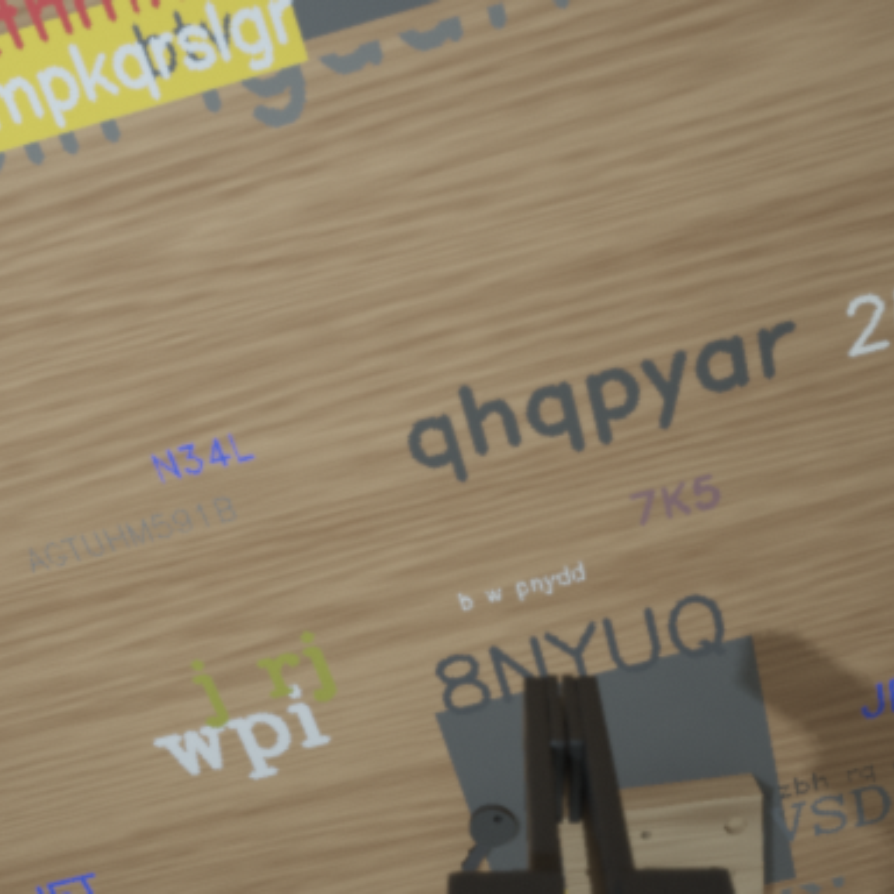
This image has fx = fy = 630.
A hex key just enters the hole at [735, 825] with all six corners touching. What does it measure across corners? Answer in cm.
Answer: ~1 centimeter
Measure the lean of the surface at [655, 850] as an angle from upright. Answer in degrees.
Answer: ~89 degrees
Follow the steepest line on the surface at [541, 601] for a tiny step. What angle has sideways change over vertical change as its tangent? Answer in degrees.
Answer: ~90 degrees
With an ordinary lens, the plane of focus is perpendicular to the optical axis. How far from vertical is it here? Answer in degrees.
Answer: ~74 degrees
